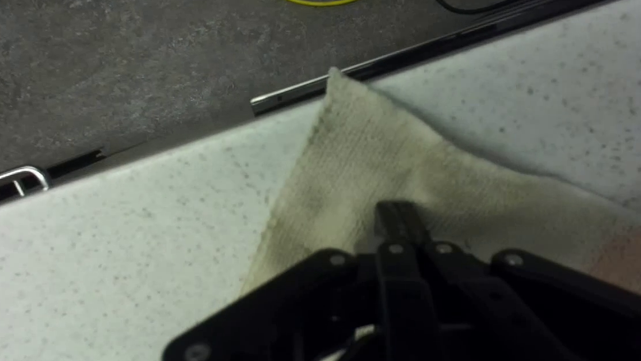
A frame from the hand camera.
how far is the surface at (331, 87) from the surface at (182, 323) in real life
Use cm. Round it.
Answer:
13 cm
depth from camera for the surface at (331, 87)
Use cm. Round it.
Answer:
16 cm
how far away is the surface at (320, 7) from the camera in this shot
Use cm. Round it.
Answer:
96 cm
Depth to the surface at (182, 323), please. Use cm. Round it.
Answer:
20 cm
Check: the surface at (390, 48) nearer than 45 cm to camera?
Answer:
No
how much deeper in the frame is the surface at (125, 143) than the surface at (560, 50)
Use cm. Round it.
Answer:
97 cm
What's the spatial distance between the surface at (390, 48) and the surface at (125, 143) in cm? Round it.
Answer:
73 cm
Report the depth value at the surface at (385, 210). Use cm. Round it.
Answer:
16 cm
